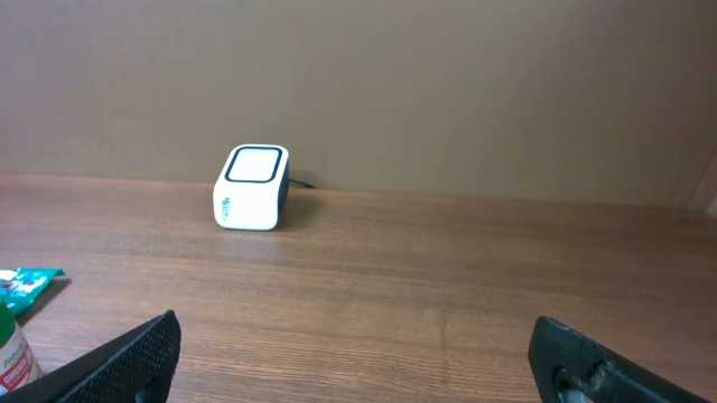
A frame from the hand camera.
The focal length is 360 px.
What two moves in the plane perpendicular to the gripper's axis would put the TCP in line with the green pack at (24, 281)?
34.1 centimeters left, 15.8 centimeters down.

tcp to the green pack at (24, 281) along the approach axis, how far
22.7 centimeters.

